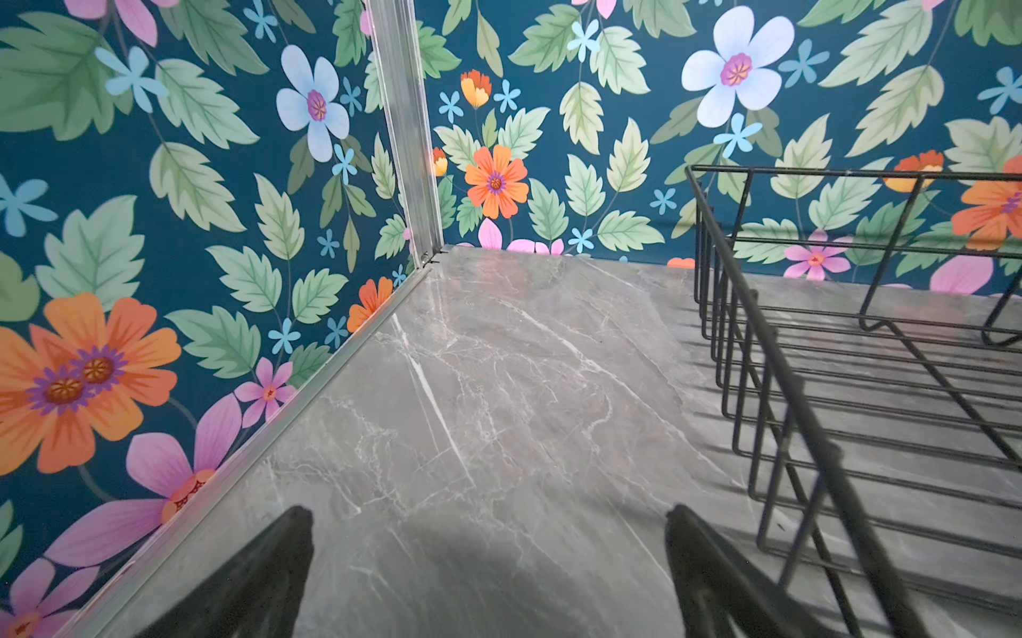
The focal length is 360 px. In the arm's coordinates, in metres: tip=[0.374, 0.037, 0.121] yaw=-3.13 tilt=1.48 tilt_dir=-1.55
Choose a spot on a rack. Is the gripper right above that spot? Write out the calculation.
Rack: at (896, 384)
Spot straight below the gripper: below the image
Error right in the image ≈ 0.292 m
Error up in the image ≈ 0.141 m
Image right, in the arm's axes = (cos(yaw), sin(yaw)) = (cos(-3.13), sin(-3.13)) = (-1.000, -0.012)
Image up, in the arm's axes = (-sin(yaw), cos(yaw)) = (0.012, -1.000)
Move = error right × image right + error up × image up = 0.292 × (-1.000, -0.012) + 0.141 × (0.012, -1.000) = (-0.290, -0.145) m
Goal = tip + move = (0.374, 0.037) + (-0.290, -0.145) = (0.084, -0.108) m
Length of the move = √((-0.290)² + (-0.145)²) = 0.324 m
Lined up (within 0.02 m)? 0.324 ≥ 0.02, so no
